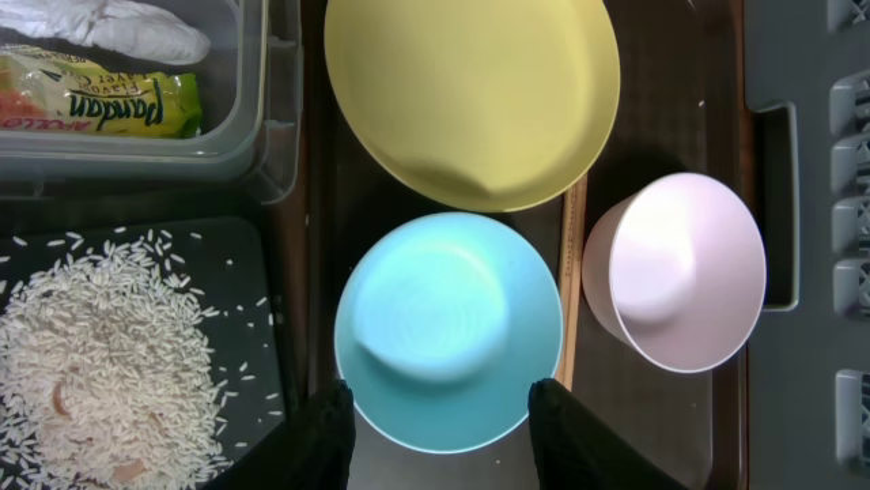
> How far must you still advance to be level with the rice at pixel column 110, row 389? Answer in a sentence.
Along where the gripper points, the separation between its tips and the rice at pixel column 110, row 389 is 86 millimetres.
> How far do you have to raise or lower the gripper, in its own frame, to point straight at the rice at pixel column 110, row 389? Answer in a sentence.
The up/down move of the end effector in its own frame that lines it up with the rice at pixel column 110, row 389 is 82 millimetres down.
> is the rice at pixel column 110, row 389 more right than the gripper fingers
nope
